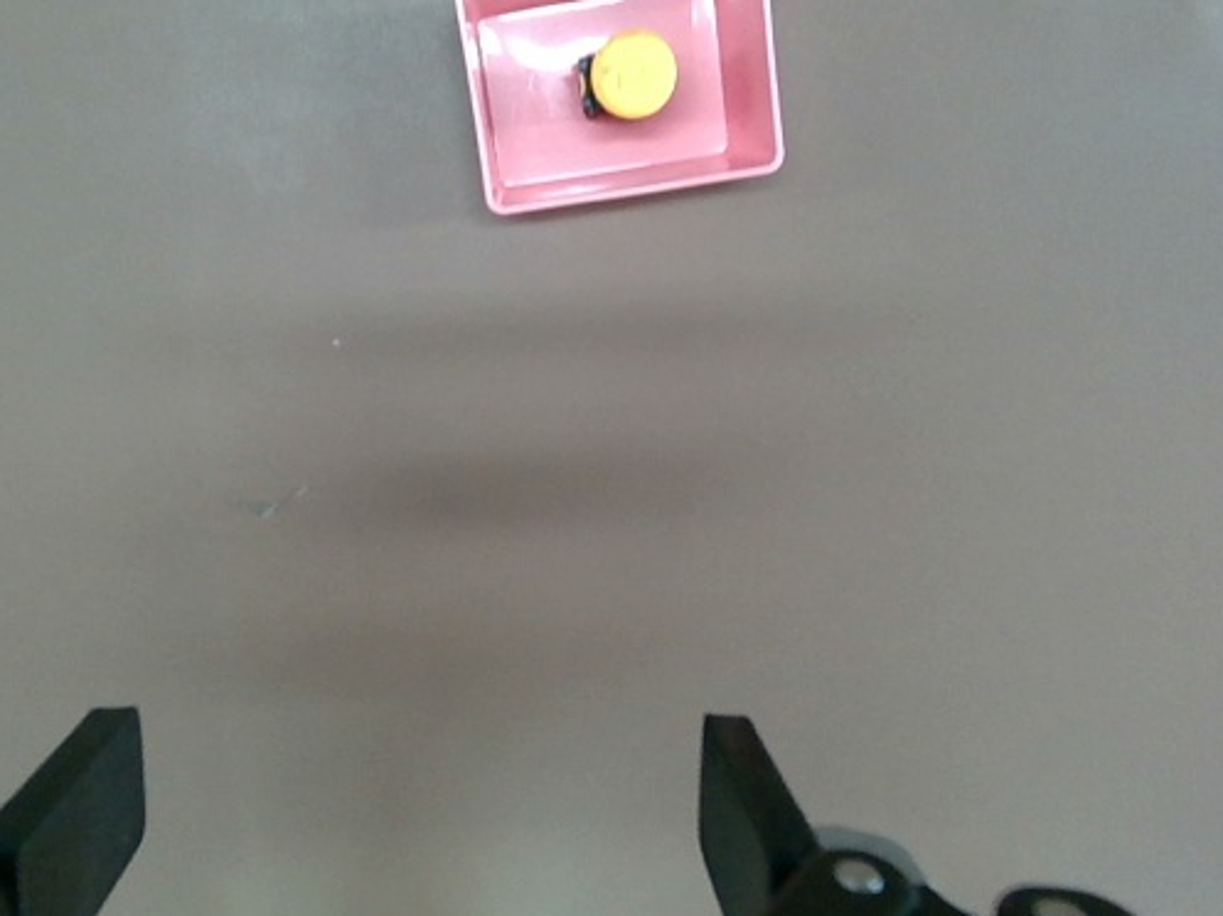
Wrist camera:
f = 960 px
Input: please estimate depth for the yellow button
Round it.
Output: It's 17 inches away.
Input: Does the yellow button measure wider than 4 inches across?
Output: no
